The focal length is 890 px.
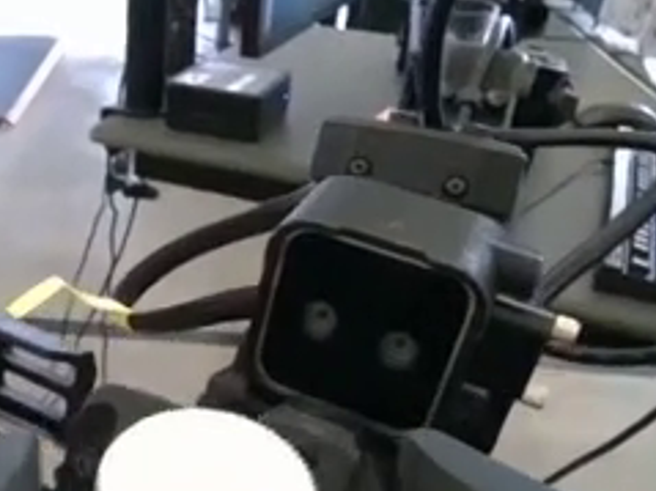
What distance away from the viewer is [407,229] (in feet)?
0.667

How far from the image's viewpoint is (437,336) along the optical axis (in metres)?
0.202

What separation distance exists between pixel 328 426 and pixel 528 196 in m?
0.949

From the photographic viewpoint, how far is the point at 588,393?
93.09 inches

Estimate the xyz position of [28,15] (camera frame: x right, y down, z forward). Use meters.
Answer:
(-1.671, -1.299, 4.873)

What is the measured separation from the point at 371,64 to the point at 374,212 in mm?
1118

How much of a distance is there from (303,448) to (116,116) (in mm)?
893

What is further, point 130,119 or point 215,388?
point 130,119

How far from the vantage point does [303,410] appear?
0.213 meters

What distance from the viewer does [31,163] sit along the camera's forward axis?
326.0cm

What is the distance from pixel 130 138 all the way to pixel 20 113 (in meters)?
2.922

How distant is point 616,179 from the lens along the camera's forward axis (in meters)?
1.129

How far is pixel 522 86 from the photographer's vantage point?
0.466 meters

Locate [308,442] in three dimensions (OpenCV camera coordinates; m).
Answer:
(-0.005, 0.044, 0.200)

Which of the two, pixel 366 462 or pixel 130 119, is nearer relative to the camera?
pixel 366 462

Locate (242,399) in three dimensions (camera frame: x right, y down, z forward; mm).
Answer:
(-21, 37, 213)

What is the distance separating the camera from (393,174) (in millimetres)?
267

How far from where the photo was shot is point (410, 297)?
200 mm

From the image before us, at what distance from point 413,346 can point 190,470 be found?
99 mm

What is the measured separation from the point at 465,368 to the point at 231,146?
79.7 centimetres
